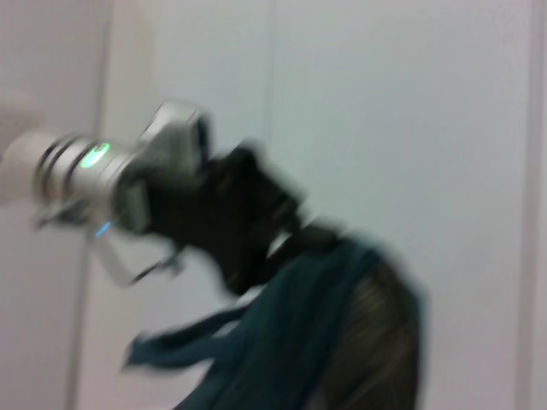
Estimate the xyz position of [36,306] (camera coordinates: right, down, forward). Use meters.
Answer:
(-0.544, 0.223, 1.171)

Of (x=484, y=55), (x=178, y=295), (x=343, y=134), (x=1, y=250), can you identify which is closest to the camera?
(x=484, y=55)

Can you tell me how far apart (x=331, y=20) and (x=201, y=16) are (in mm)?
302

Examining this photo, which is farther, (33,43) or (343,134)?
(33,43)

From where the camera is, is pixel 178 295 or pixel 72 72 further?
pixel 72 72

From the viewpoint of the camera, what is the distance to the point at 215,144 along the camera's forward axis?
29.55 inches

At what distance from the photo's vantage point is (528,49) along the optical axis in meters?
0.410

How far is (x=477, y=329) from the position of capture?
0.424m

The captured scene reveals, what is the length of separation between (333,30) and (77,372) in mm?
879

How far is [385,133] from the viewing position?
0.513 meters

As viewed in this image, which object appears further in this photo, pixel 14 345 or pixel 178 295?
pixel 14 345

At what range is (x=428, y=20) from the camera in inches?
18.99

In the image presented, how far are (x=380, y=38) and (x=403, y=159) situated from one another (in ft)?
0.427

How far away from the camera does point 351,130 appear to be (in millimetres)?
549

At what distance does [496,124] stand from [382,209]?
0.433ft

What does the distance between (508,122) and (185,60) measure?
56.6 cm

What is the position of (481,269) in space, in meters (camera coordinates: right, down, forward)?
(0.165, 0.051, 0.426)

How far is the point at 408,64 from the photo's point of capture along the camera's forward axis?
49.7 centimetres

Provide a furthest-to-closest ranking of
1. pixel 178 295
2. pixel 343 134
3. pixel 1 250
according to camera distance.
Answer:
1. pixel 1 250
2. pixel 178 295
3. pixel 343 134

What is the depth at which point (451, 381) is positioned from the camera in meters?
0.437

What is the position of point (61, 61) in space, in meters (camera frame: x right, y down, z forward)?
(-0.500, -0.335, 1.199)

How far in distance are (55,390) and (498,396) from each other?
3.514ft

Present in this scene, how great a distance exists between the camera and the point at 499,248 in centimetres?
41.6
